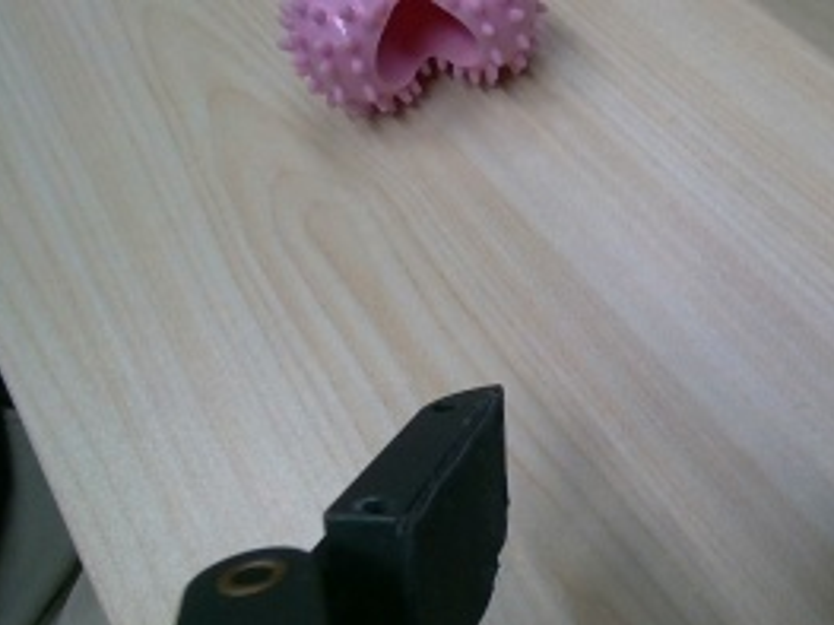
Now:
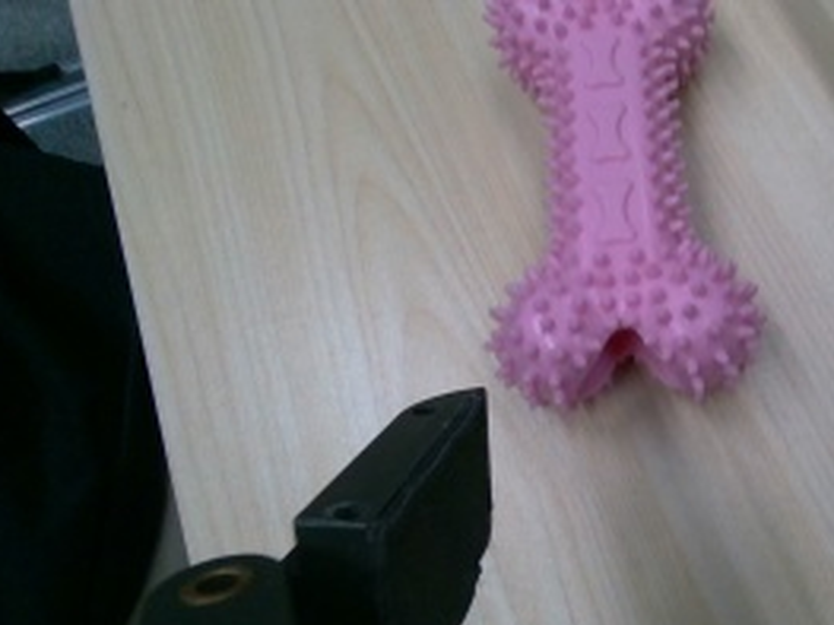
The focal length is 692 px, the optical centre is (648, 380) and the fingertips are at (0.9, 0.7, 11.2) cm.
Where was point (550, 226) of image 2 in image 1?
out of view
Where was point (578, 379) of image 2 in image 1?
[377, 59]
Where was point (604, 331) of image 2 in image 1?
[389, 2]
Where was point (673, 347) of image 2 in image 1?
[469, 11]
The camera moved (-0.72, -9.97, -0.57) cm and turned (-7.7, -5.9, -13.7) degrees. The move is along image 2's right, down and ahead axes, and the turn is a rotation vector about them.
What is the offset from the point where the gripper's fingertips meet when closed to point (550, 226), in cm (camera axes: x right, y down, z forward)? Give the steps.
Same point in image 1: out of view, so can't triangulate
Depth by eye ≈ 15.6 cm
Right of the camera = (x - centre x) * depth / focal length = (550 - 648) * 15.6 / 692 = -2.2 cm
Down from the camera = (y - centre y) * depth / focal length = (226 - 380) * 15.6 / 692 = -3.5 cm
Offset = (right, down, depth) - fingertips = (-2.2, -3.5, 15.6) - (0.9, 0.7, 11.2) = (-3.1, -4.2, 4.4) cm
Between the fingers? no
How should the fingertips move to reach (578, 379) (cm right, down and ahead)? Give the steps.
Same point in image 1: (377, 59)
Lens distortion: small
Without the rotation = (377, 59) rotated by (7.7, 5.9, 13.7) degrees = (535, -101)
Shift in y = -101 - 379 = -480 px
Pixels from centre = -101 - 380 = -481 px
Depth = (focal length * move down - pixels from centre * move ahead) / shift = (692 * (-9.97) - (-481) * (-0.57)) / (-480) = (-6899.24 - 274.17) / (-480) = -7173.41 / (-480) = 14.9 cm
Right of the camera = (x - centre x) * depth / focal length = (578 - 648) * 14.9 / 692 = -1.5 cm
Down from the camera = (y - centre y) * depth / focal length = (379 - 380) * 14.9 / 692 = 0.0 cm
Offset = (right, down, depth) - fingertips = (-1.5, 0.0, 14.9) - (0.9, 0.7, 11.2) = (-2.4, -0.7, 3.7) cm
Between the fingers? no
